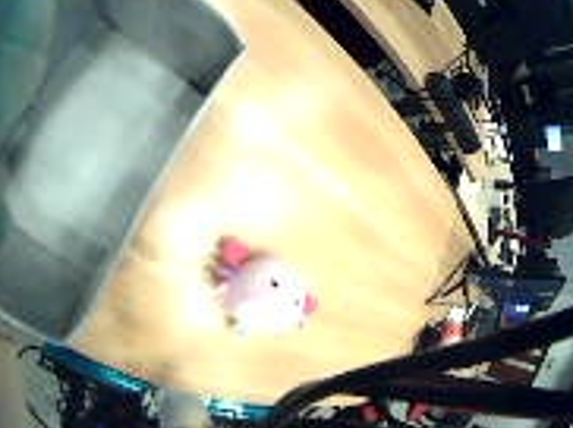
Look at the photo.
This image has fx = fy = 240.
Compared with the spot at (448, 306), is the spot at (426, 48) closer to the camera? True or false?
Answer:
True.
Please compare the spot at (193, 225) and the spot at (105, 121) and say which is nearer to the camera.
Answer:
The spot at (105, 121).
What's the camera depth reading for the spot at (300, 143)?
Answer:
40.7cm.
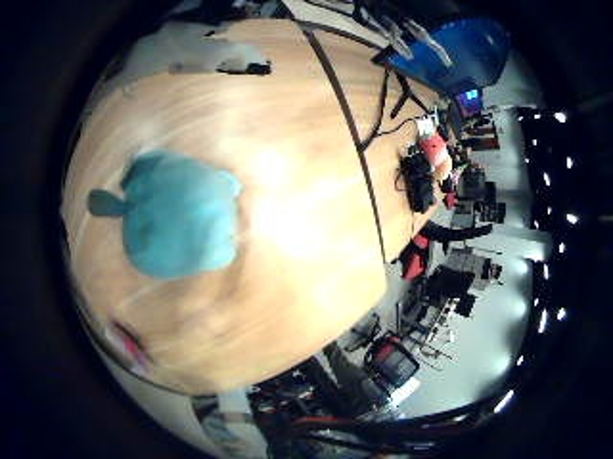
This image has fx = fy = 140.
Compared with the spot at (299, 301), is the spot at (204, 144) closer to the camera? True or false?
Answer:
True.
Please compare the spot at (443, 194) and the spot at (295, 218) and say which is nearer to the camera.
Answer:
The spot at (295, 218).
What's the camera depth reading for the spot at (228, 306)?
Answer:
16.1cm.
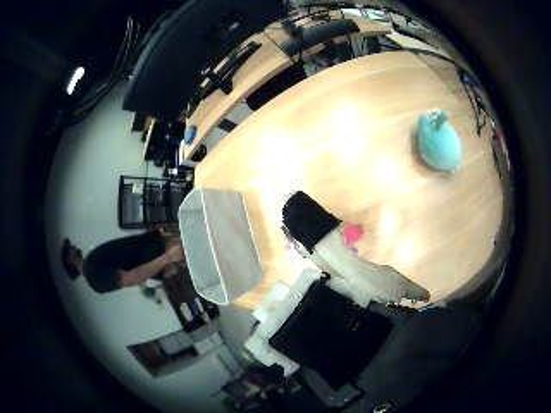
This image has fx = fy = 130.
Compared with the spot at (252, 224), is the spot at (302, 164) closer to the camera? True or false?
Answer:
True.
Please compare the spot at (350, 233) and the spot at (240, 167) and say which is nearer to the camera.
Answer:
The spot at (350, 233).
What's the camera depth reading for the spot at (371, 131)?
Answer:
23.7cm.
